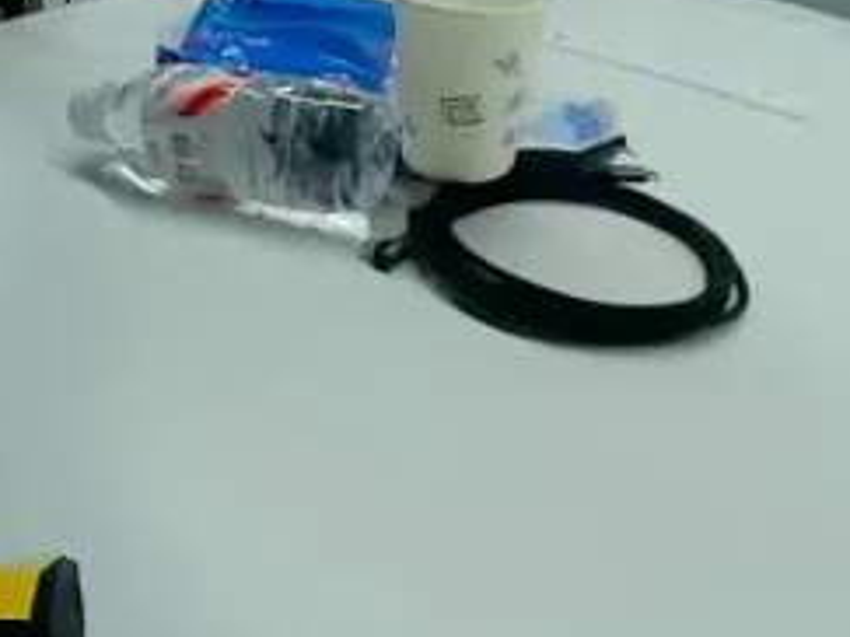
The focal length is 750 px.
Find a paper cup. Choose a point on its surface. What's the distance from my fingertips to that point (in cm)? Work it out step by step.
Where the fingertips would meet: pixel (553, 548), depth ≈ 12.8 cm
Paper cup: pixel (473, 15), depth ≈ 27.9 cm
Forward = object depth - fingertip depth = 27.9 - 12.8 = 15.1 cm
Right of the fingertips ≈ -1.8 cm
Down from the fingertips ≈ -14.4 cm
Total distance = √(forward² + right² + down²) = √(15.1² + (-1.8)² + (-14.4)²) = 20.9 cm
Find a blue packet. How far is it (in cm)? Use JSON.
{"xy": [271, 26], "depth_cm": 38.6}
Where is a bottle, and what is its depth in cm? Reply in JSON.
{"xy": [278, 141], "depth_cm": 30.6}
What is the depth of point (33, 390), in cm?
20.9
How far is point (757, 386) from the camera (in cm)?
25.1
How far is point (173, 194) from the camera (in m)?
0.34
